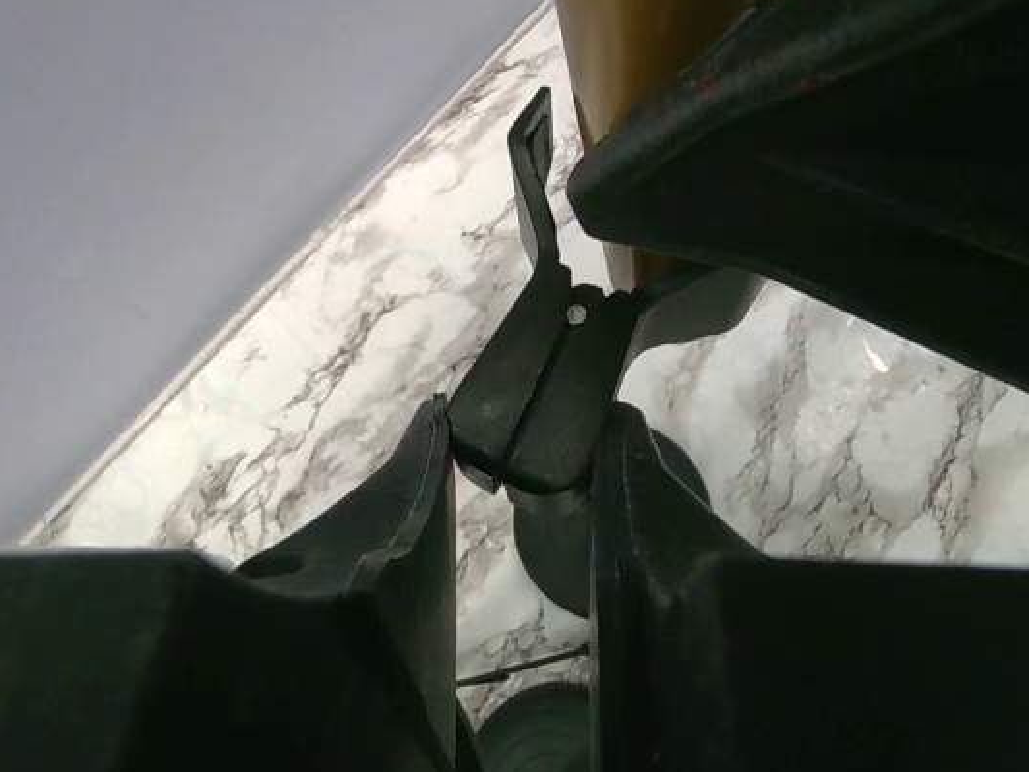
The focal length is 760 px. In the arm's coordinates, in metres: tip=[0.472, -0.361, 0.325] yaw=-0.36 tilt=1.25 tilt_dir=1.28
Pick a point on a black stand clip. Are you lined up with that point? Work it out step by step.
Black stand clip: pixel (540, 380)
Going straight down, the gripper lands at: (541, 424)
Error right in the image ≈ 0.004 m
Error up in the image ≈ 0.004 m
Image right, in the arm's axes = (cos(yaw), sin(yaw)) = (cos(-0.36), sin(-0.36)) = (0.936, -0.352)
Image up, in the arm's axes = (-sin(yaw), cos(yaw)) = (0.352, 0.936)
Move = error right · image right + error up · image up = 0.004 · (0.936, -0.352) + 0.004 · (0.352, 0.936) = (0.005, 0.002) m
New position = tip + move = (0.472, -0.361) + (0.005, 0.002) = (0.477, -0.359) m
Distance to move = √(0.005² + 0.002²) = 0.005 m
Lined up (within 0.02 m)? 0.005 < 0.02, so yes
